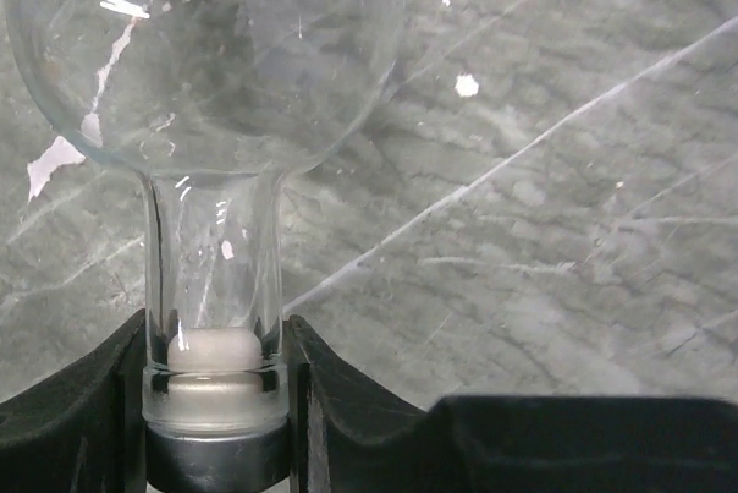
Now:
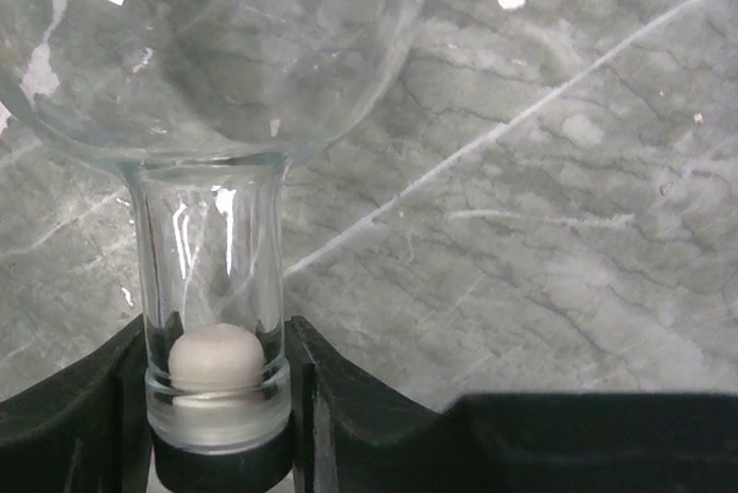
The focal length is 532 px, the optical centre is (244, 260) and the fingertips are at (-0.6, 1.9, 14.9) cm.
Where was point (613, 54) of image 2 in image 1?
[549, 133]
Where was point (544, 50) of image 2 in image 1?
[495, 129]
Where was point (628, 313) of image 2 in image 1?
[575, 347]
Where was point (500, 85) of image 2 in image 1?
[461, 155]
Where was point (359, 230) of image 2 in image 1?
[347, 273]
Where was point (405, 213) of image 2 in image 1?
[385, 259]
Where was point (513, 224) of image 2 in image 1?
[476, 269]
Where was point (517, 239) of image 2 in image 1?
[479, 282]
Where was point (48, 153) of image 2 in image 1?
[82, 202]
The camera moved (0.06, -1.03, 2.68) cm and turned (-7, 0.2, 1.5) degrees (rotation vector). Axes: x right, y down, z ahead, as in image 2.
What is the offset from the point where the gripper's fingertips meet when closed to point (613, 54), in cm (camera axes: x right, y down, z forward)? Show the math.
In image 1: (549, 133)
Lens distortion: small
Corrected for the turn = (549, 133) rotated by (7, -0.2, -1.5) degrees = (554, 54)
Parallax in x = 554 - 613 = -59 px
Pixels from centre = 554 - 244 = 310 px
Depth = (focal length * move right - pixels from centre * move ahead) / parallax = (532 * 0.06 - 310 * 2.68) / (-59) = (31.92 - 830.8) / (-59) = -798.88 / (-59) = 13.5 cm
Right of the camera ~ 9.5 cm
Down from the camera ~ -5.3 cm
Offset = (right, down, depth) - fingertips = (9.5, -5.3, 13.5) - (-0.6, 1.9, 14.9) = (10.1, -7.2, -1.4) cm
If I closed now, would that point be between the fingertips? no
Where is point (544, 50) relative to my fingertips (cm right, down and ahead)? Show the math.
In image 1: (495, 129)
Lens distortion: small
Corrected for the turn = (495, 129) rotated by (7, -0.2, -1.5) degrees = (498, 51)
Parallax in x = 498 - 544 = -46 px
Pixels from centre = 498 - 244 = 254 px
Depth = (focal length * move right - pixels from centre * move ahead) / parallax = (532 * 0.06 - 254 * 2.68) / (-46) = (31.92 - 680.72) / (-46) = -648.8 / (-46) = 14.1 cm
Right of the camera ~ 8.1 cm
Down from the camera ~ -5.6 cm
Offset = (right, down, depth) - fingertips = (8.1, -5.6, 14.1) - (-0.6, 1.9, 14.9) = (8.7, -7.5, -0.8) cm
If I closed now, would that point be between the fingertips? no
